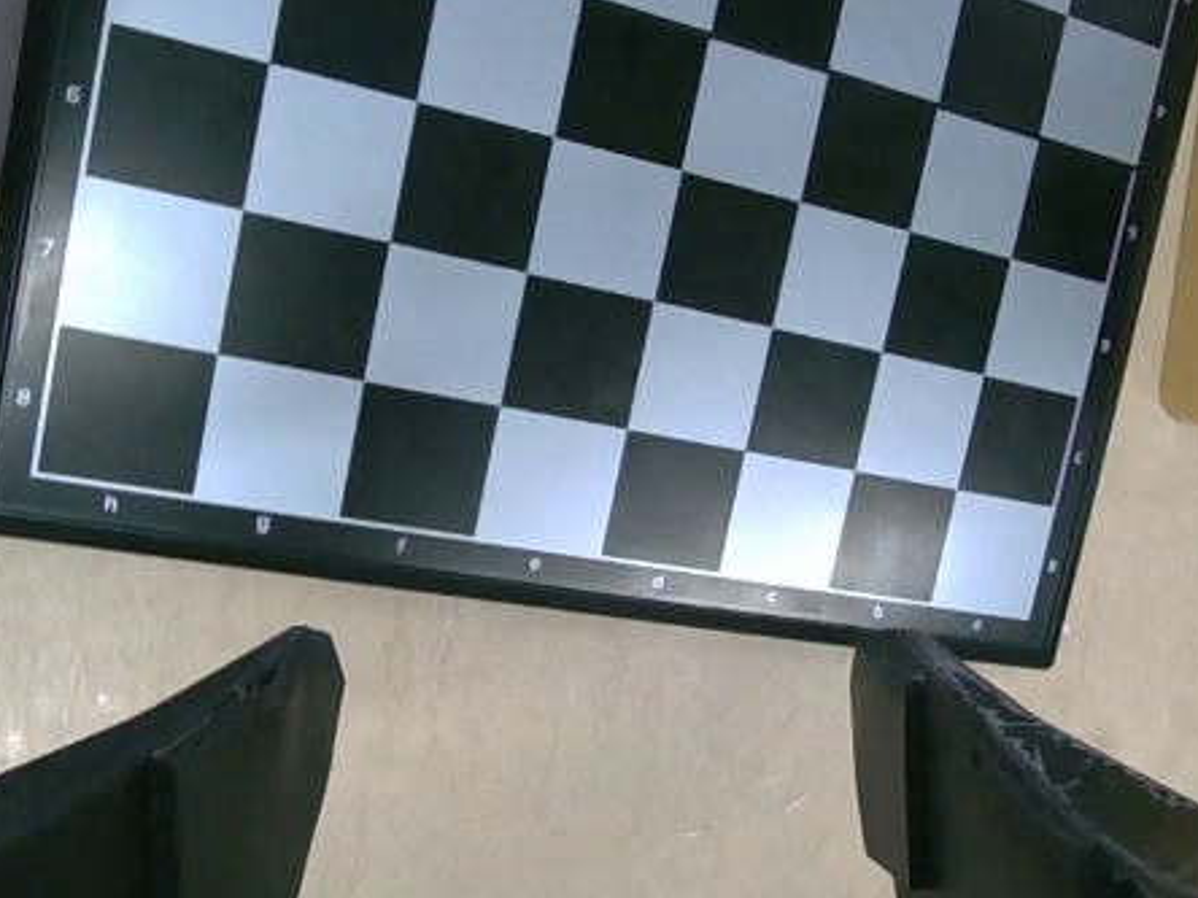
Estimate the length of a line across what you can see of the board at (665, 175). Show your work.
Physical size ~ 28.0 cm
Opposite edges: (20, 91), (1151, 239)
Apparent size = sqrt((1151 - 20)**2 + (239 - 91)**2) = 1141 px
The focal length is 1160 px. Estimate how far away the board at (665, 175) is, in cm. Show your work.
Distance from the camera = focal length * physical size / apparent size = 1160 * 28.0 / 1141 = 28.5 cm
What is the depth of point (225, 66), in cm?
24.3
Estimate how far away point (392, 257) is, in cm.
25.9
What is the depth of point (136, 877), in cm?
9.0
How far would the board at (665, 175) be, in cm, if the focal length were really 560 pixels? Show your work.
Distance from the camera = focal length * physical size / apparent size = 560 * 28.0 / 1141 = 13.7 cm
